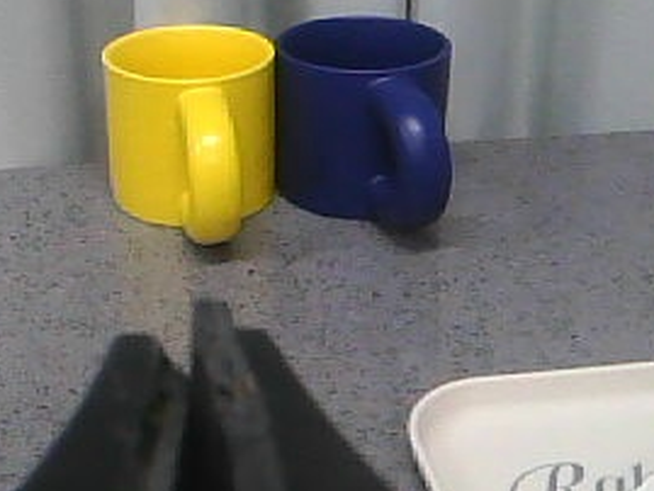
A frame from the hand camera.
Please tell me whether point column 6, row 363 or point column 485, row 188 is farther from the camera.
Answer:
Point column 485, row 188
Point column 125, row 465 and point column 650, row 421: distance?
Answer:
15.8 inches
distance from point column 6, row 363 to point column 596, row 88?
Answer:
15.2 inches
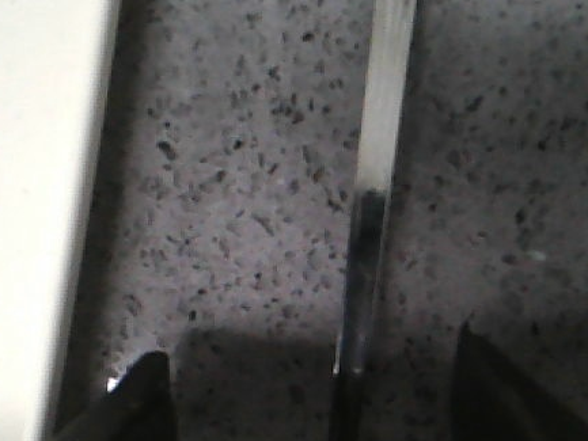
Point column 401, row 4 and point column 106, row 106: distance?
Answer:
2.5 inches
distance from point column 159, row 216 to point column 349, row 44?
Answer:
2.0 inches
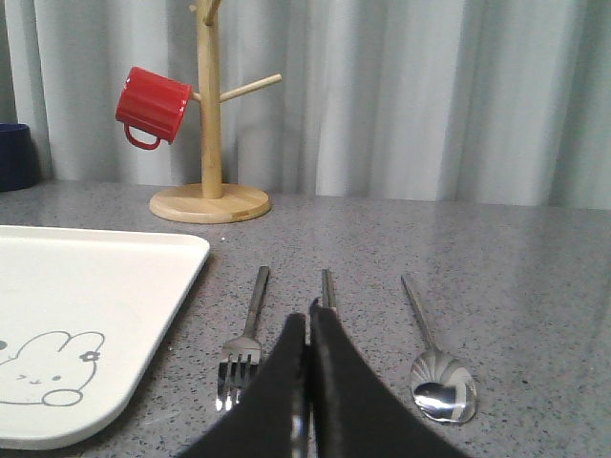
Point column 175, row 350 and point column 458, row 63: distance?
Answer:
19.9 inches
distance from point column 200, row 56 to point column 525, row 423?
Answer:
18.7 inches
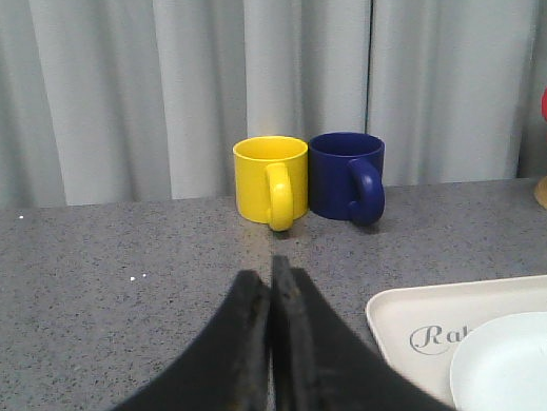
Point column 417, row 191 and point column 93, row 274: distance?
Answer:
16.0 inches
distance from point column 415, row 181 to point column 298, row 47?
Answer:
9.4 inches
